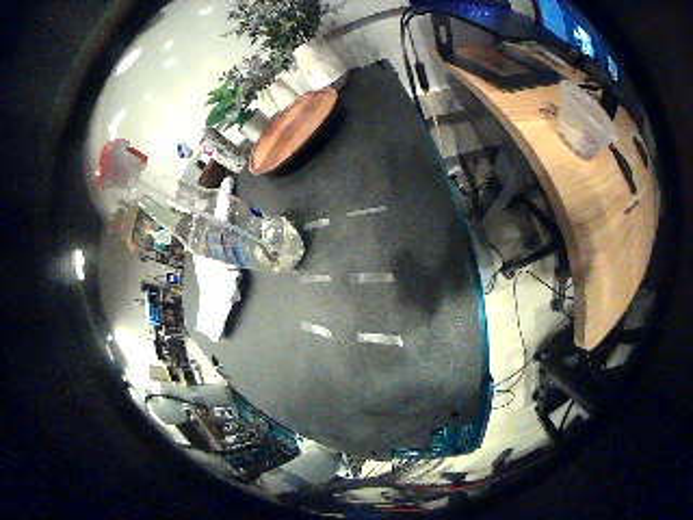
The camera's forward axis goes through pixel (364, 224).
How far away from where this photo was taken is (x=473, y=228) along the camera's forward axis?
771 mm

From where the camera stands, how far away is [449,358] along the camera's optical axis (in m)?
0.11

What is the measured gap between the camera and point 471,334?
0.364ft

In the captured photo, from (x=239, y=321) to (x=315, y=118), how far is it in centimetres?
41.5

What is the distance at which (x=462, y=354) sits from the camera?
4.19 inches

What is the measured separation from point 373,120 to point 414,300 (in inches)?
10.79

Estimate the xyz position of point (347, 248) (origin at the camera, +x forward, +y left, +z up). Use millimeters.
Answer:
(187, 26, -32)

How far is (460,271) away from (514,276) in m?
0.85

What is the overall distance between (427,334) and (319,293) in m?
0.13

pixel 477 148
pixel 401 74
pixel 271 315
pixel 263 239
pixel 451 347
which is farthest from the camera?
pixel 477 148

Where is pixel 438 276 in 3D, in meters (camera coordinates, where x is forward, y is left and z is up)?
(0.141, -0.064, -0.052)

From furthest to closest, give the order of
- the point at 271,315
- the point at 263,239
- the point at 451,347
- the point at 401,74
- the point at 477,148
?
the point at 477,148, the point at 401,74, the point at 271,315, the point at 263,239, the point at 451,347

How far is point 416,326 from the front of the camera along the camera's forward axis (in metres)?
0.13

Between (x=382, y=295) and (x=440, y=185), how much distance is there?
133 millimetres

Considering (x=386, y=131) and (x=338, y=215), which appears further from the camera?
(x=386, y=131)

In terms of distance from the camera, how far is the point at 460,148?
83.8 cm

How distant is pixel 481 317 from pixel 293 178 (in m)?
0.34

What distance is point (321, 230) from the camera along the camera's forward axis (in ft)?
0.69

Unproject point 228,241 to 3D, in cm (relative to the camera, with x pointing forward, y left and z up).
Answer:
(11.5, 12.6, -1.9)

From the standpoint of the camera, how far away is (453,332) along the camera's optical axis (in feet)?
0.39

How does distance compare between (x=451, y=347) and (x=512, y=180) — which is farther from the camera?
(x=512, y=180)

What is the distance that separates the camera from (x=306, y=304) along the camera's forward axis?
0.18 m
